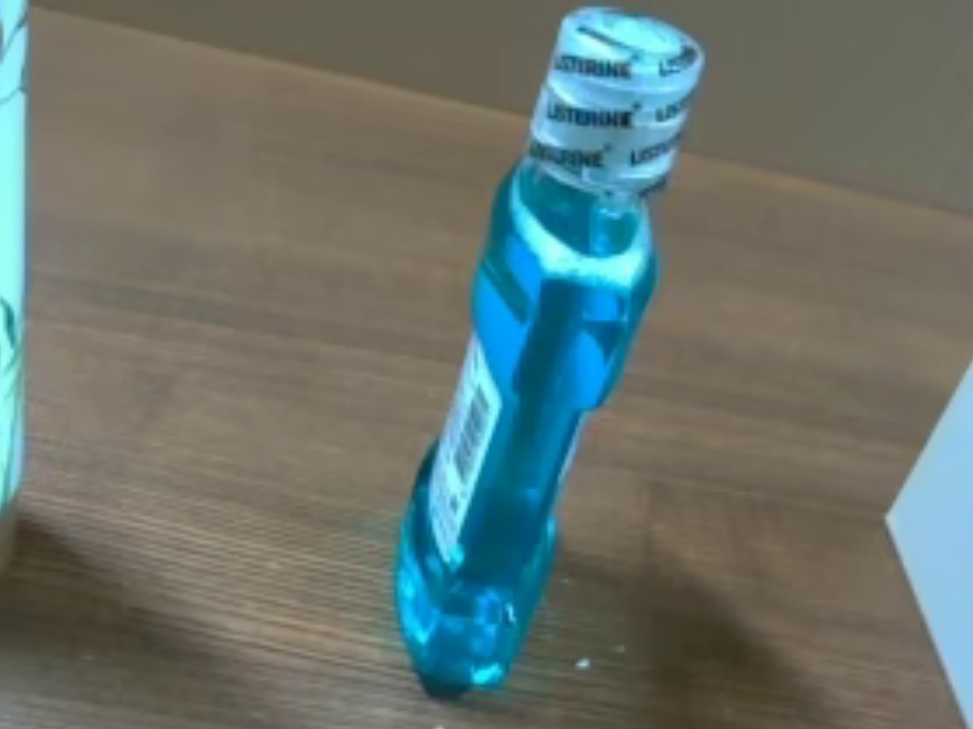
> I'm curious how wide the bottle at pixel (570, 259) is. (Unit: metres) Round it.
0.03 metres wide.
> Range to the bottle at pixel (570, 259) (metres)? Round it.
It's 0.24 metres away.
